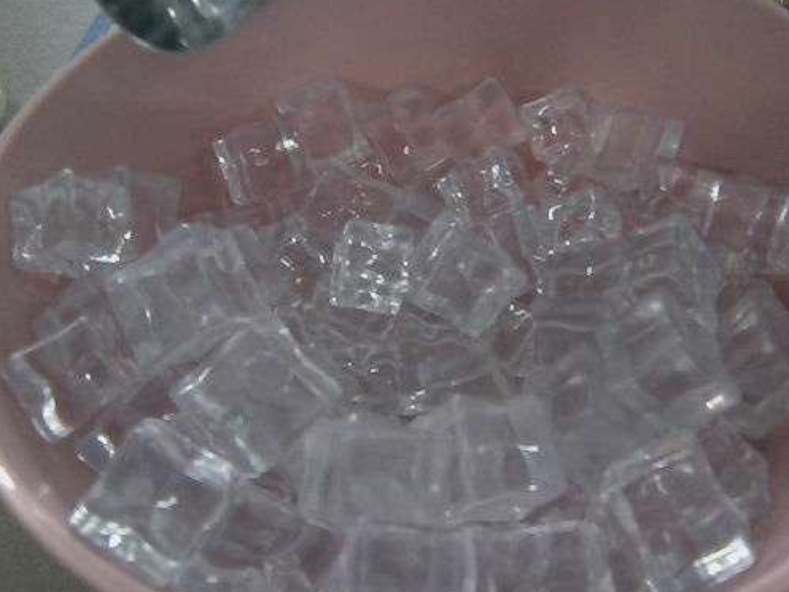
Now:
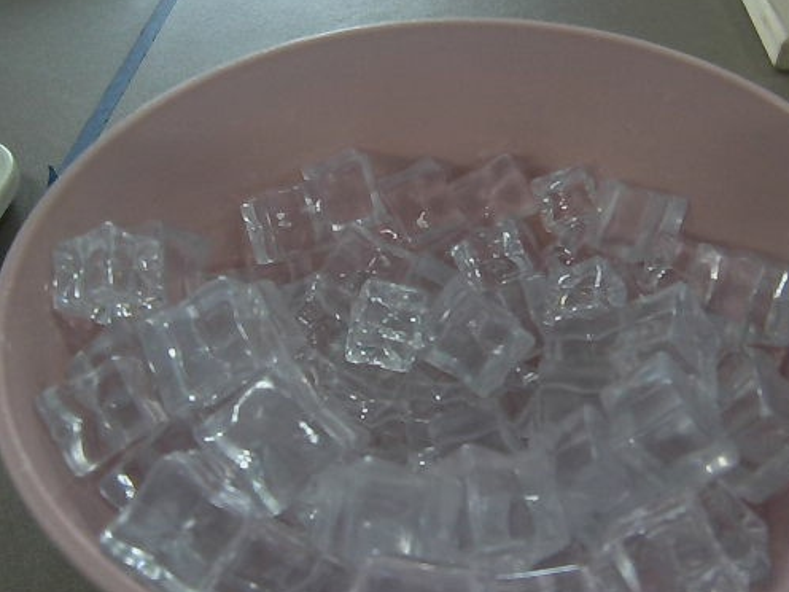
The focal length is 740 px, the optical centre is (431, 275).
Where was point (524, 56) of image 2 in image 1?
out of view
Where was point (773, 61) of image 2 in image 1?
out of view
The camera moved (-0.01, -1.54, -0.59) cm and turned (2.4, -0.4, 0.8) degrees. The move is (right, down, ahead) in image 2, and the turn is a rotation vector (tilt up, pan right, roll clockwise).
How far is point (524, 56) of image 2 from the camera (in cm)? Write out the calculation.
In image 1: out of view, so can't triangulate
Estimated depth ≈ 23.1 cm
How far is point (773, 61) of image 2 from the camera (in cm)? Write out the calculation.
In image 1: out of view, so can't triangulate
Estimated depth ≈ 37.3 cm
